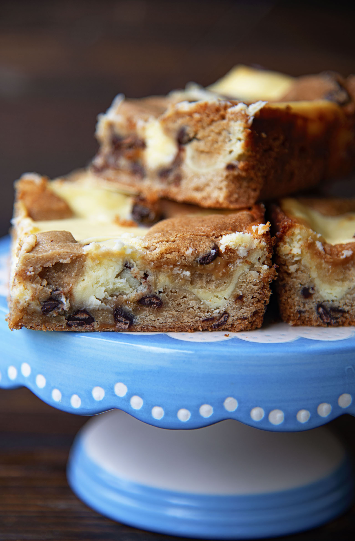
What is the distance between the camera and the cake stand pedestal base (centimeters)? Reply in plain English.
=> Seen from the camera, the cake stand pedestal base lies at a depth of 26.0 centimetres.
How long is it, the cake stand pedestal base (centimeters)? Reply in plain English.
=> In real life, the cake stand pedestal base is about 9.4 centimetres long.
